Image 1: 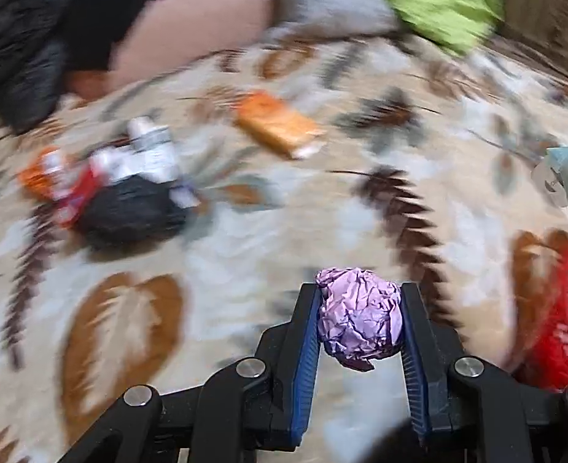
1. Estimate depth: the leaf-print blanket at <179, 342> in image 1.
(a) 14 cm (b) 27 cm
(b) 27 cm
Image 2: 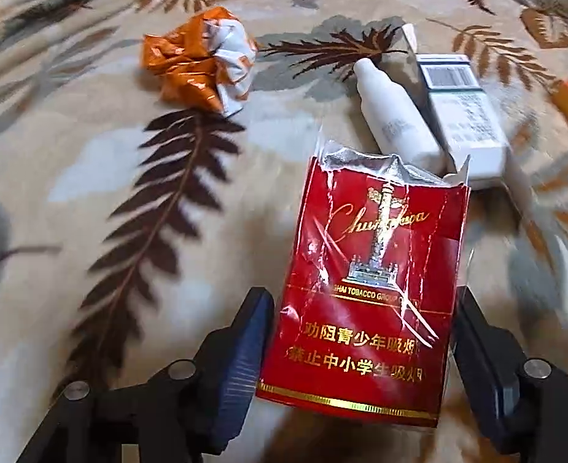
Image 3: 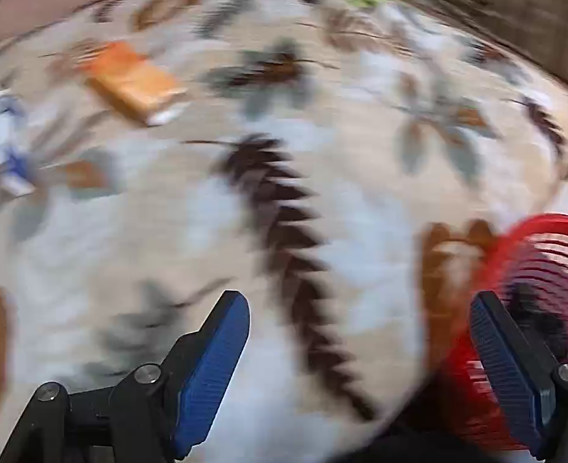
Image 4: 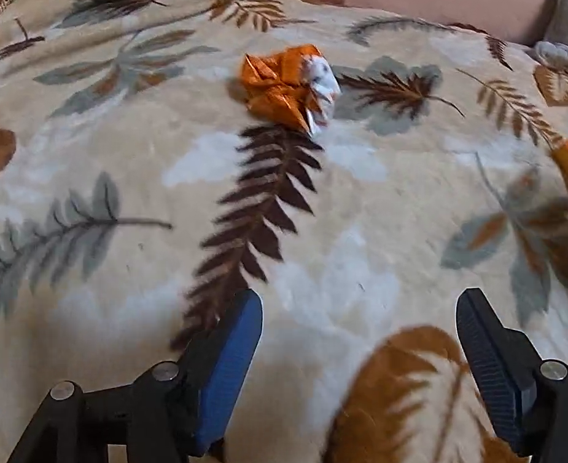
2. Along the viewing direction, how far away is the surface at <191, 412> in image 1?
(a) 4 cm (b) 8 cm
(b) 8 cm
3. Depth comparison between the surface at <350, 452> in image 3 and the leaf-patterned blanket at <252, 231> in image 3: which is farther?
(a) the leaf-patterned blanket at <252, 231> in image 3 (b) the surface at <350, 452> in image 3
(a) the leaf-patterned blanket at <252, 231> in image 3
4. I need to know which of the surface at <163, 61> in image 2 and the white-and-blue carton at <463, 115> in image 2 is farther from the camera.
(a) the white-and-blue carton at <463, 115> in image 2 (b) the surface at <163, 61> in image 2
(b) the surface at <163, 61> in image 2
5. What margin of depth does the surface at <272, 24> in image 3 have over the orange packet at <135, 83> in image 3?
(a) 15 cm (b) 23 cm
(a) 15 cm
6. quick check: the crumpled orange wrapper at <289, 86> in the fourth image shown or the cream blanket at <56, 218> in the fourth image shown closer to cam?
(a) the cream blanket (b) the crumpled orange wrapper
(a) the cream blanket
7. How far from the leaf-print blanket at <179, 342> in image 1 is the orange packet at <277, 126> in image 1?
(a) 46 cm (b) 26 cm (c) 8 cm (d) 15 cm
(b) 26 cm
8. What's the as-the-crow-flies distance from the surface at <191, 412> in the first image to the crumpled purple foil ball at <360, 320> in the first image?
5 cm
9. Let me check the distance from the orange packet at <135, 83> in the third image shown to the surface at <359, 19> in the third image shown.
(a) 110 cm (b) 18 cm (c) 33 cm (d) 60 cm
(c) 33 cm
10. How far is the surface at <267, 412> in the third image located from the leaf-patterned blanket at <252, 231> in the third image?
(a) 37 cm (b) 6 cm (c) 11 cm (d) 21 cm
(c) 11 cm
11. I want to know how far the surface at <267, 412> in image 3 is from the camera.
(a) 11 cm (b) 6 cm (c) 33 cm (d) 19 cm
(d) 19 cm
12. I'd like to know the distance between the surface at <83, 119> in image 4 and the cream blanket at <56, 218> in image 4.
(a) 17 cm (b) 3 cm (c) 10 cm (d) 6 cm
(c) 10 cm
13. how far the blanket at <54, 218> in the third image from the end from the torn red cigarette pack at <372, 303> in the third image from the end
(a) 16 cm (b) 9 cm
(a) 16 cm
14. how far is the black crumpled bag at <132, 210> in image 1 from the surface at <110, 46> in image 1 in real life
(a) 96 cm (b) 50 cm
(b) 50 cm
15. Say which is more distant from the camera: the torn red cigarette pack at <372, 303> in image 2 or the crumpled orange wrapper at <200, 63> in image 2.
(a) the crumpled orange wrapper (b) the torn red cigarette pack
(a) the crumpled orange wrapper
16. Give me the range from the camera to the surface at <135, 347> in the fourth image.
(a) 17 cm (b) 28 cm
(a) 17 cm
